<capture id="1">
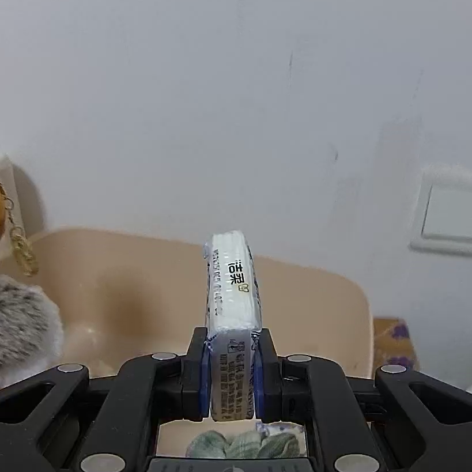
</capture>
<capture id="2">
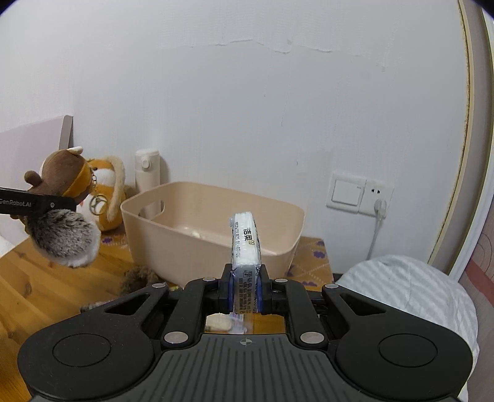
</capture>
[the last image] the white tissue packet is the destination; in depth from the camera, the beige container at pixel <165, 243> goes closer
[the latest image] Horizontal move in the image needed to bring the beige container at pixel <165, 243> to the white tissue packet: right.
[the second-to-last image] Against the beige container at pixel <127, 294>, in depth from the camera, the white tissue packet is closer.
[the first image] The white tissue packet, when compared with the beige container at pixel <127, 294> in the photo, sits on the right.
